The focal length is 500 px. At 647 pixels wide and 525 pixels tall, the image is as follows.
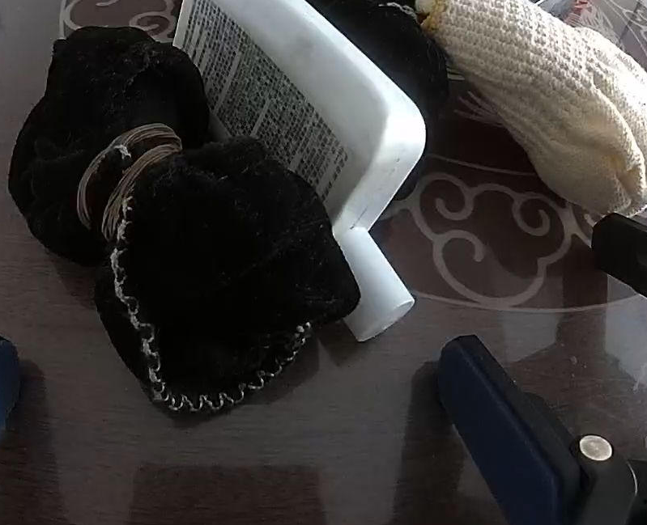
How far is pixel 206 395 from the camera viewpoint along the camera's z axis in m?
0.119

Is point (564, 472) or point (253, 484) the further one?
point (253, 484)

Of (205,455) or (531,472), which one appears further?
(205,455)

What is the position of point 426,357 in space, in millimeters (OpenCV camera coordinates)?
(31, 28, 144)

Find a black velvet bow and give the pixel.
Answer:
(173, 235)

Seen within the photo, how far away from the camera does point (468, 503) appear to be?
127 millimetres

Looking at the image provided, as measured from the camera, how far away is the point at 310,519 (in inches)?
4.70

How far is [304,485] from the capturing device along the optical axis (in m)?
0.123

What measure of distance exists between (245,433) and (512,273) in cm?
9.8

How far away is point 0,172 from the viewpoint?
15.0cm

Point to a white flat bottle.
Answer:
(303, 114)

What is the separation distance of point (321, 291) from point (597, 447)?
69 millimetres

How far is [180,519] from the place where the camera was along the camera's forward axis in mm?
114

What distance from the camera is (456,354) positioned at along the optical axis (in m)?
0.122

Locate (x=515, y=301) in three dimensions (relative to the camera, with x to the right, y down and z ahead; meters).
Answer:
(0.063, 0.014, 0.154)

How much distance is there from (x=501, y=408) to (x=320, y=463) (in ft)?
0.171

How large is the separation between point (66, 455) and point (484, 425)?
10.6 cm

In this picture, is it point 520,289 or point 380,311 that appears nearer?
point 380,311

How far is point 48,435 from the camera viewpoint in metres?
0.117
